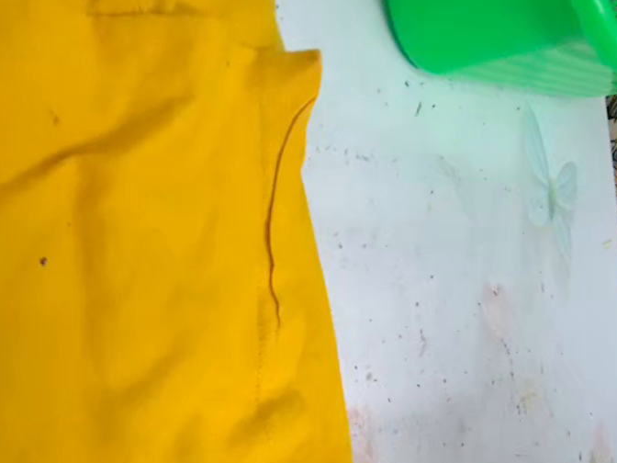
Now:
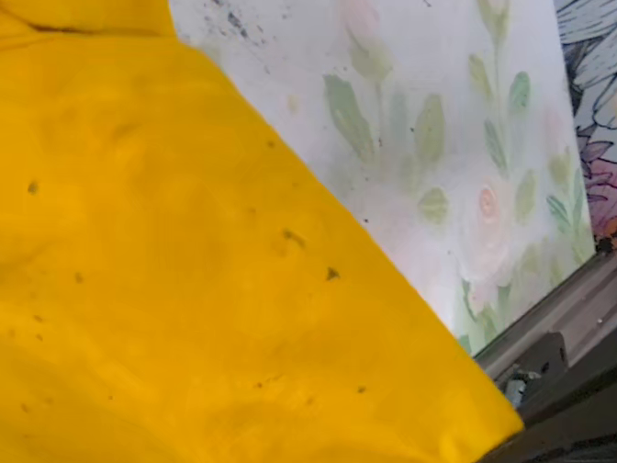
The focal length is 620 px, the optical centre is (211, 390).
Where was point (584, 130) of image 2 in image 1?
out of view
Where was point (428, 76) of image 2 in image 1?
out of view
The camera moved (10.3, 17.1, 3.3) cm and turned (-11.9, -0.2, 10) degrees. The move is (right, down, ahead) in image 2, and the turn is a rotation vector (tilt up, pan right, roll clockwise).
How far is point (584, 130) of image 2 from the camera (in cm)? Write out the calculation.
Match in image 1: out of view, so can't triangulate
Estimated depth ~ 62.0 cm
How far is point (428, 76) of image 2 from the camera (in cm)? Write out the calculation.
Match in image 1: out of view, so can't triangulate
Estimated depth ~ 39.1 cm
